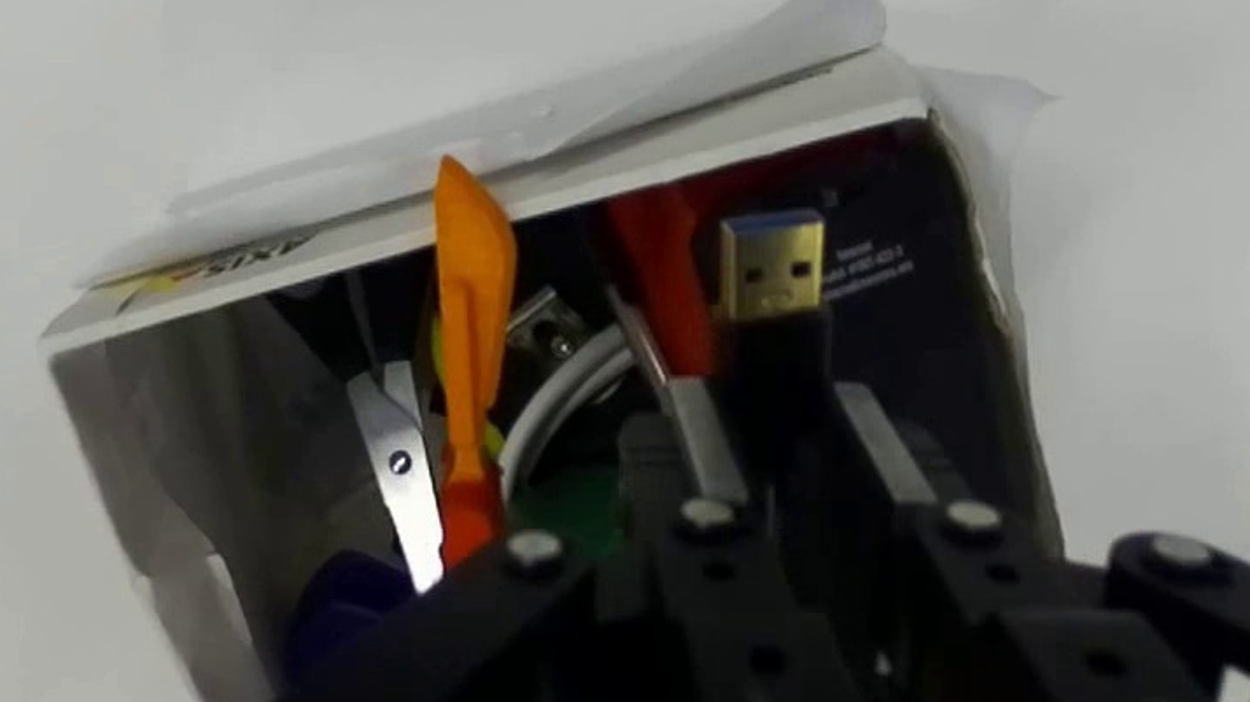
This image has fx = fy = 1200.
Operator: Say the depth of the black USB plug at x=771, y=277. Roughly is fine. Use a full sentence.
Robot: The camera is separated from the black USB plug at x=771, y=277 by 0.16 meters.
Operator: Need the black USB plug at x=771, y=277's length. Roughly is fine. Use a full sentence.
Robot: The longest measurement of the black USB plug at x=771, y=277 is around 0.04 meters.
